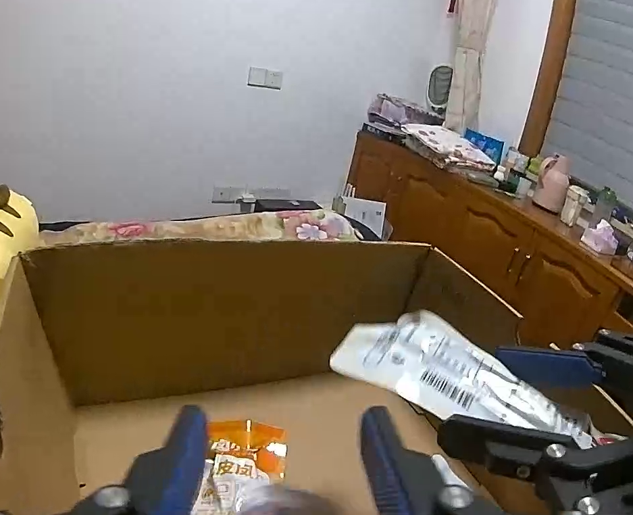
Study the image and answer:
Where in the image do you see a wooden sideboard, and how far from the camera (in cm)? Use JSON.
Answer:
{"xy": [527, 254], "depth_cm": 139.7}

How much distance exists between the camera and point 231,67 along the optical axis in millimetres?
1753

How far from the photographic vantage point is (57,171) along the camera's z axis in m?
1.553

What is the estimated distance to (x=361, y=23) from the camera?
6.313 ft

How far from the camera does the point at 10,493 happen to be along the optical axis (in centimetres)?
9.6

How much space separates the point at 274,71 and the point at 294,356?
1.837 metres

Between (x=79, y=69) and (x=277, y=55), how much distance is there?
910 mm

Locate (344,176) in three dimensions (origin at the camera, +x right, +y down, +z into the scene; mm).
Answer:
(165, -467, 2362)

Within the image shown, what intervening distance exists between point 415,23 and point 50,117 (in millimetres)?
1930

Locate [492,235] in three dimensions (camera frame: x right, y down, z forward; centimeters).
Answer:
(69.3, -10.1, 153.2)

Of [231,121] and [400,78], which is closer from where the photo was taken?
[231,121]

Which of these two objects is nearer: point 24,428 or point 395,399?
point 24,428

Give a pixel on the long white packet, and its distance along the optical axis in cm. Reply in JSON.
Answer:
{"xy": [425, 361], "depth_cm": 17.1}

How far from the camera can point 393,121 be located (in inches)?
79.79

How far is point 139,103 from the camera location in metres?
1.620

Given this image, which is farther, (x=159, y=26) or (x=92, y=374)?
(x=159, y=26)

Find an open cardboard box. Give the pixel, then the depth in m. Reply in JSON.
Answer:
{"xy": [221, 309], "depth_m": 0.269}

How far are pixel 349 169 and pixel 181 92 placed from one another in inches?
40.94

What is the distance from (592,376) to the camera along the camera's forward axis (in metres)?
0.166

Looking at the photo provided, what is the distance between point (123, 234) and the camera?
3.490 feet
